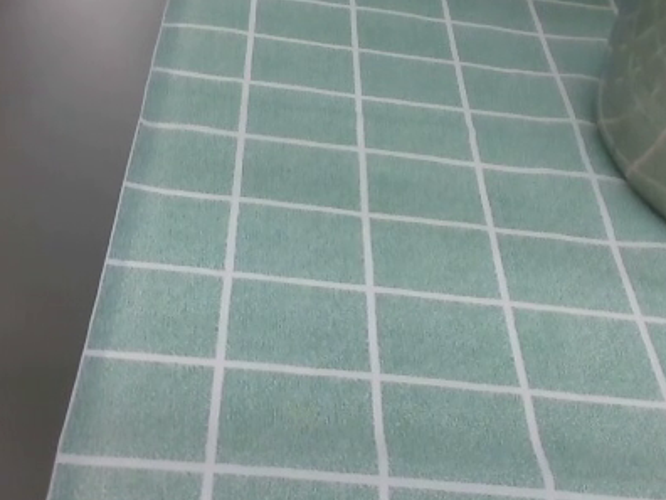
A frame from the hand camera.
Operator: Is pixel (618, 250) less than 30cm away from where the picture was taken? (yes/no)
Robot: No
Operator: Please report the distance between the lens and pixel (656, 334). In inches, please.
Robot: I'd say 13.6in.
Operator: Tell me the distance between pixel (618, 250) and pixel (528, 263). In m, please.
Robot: Somewhere around 0.039m.
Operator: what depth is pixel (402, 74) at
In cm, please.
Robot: That's 45.1cm.
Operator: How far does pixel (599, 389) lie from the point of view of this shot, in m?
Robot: Roughly 0.323m.
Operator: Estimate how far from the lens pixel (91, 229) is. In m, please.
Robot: 0.692m or so.
